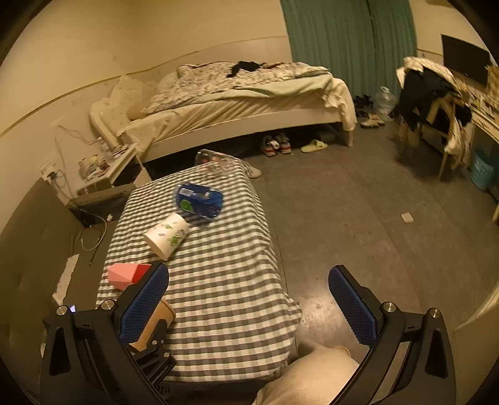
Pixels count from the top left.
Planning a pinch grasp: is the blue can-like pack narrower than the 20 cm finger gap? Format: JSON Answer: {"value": true}
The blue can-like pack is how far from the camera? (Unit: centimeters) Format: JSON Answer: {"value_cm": 38.4}
